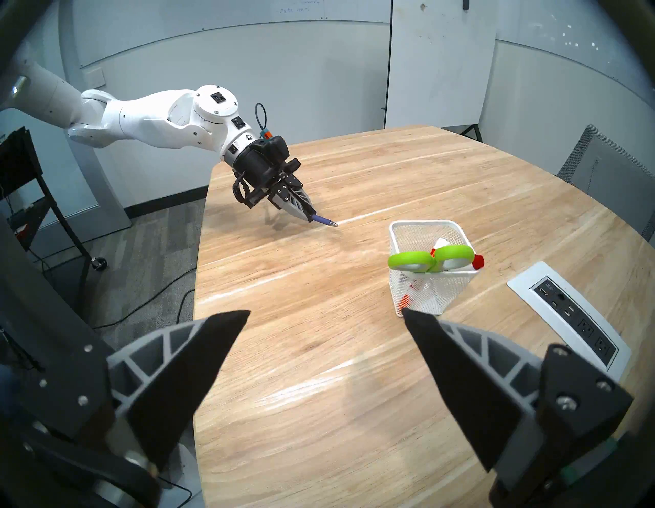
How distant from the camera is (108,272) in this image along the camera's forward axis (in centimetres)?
146.1

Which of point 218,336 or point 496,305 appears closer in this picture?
point 218,336

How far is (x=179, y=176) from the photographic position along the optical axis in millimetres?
1908

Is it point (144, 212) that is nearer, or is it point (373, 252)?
point (373, 252)

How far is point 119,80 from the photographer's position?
51.95 inches

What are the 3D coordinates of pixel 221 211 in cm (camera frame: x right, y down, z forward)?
(-23.9, -8.5, 57.2)

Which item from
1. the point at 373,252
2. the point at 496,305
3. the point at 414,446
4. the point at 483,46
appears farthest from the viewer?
the point at 483,46

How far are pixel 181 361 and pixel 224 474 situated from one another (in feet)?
0.83

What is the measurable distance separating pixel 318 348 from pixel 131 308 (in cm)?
143.3

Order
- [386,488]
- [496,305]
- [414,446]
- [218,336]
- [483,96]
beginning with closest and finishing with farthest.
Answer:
[218,336] → [386,488] → [414,446] → [496,305] → [483,96]

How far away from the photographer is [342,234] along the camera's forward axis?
49.3cm

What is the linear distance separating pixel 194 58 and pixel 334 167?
60.58 inches

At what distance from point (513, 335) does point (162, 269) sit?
1.73 meters

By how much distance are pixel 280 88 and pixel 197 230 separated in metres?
1.23

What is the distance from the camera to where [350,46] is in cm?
175.7

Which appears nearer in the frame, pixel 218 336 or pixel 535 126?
pixel 218 336

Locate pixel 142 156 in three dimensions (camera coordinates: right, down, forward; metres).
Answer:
(-1.373, -0.685, 1.698)

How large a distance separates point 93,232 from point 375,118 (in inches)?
102.16

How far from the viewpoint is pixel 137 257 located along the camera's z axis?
1.56 meters

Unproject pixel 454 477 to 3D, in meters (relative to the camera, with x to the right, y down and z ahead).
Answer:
(0.133, 0.235, 0.201)

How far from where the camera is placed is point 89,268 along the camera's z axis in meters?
1.49

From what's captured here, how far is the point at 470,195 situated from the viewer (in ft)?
1.94

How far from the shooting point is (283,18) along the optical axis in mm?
1480
